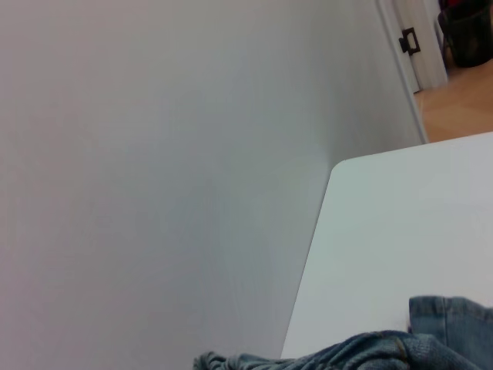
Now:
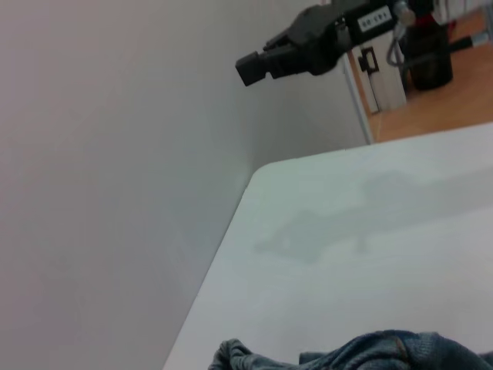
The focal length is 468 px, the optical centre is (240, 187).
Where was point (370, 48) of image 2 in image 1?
[411, 29]
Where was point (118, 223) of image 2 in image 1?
[245, 224]
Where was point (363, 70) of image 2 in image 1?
[404, 51]
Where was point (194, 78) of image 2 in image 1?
[285, 90]
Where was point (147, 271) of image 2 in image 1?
[267, 263]
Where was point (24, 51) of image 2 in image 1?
[179, 91]
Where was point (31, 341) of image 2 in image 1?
[203, 323]
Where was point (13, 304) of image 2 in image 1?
[191, 295]
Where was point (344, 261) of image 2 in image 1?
[436, 250]
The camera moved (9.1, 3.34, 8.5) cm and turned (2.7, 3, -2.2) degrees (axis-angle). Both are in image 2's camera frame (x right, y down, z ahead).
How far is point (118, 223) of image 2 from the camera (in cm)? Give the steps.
In image 1: (245, 224)
Lens distortion: small
Without the rotation = (245, 224) rotated by (-2.7, -3, 2.2) degrees = (219, 246)
Parallax in x = 219 - 118 = 101 px
Pixels from centre = 219 - 240 = -21 px
Depth = (focal length * move right - pixels from centre * move ahead) / parallax = (468 * 9.1 - (-21) * 8.5) / 101 = (4258.8 - (-178.5)) / 101 = 4437.3 / 101 = 43.9 cm
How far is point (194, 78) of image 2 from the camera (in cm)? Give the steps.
In image 1: (285, 90)
Lens distortion: small
Without the rotation = (285, 90) rotated by (-2.7, -3, 2.2) degrees = (263, 114)
Parallax in x = 263 - 194 = 69 px
Pixels from centre = 263 - 240 = 23 px
Depth = (focal length * move right - pixels from centre * move ahead) / parallax = (468 * 9.1 - 23 * 8.5) / 69 = (4258.8 - 195.5) / 69 = 4063.3 / 69 = 58.9 cm
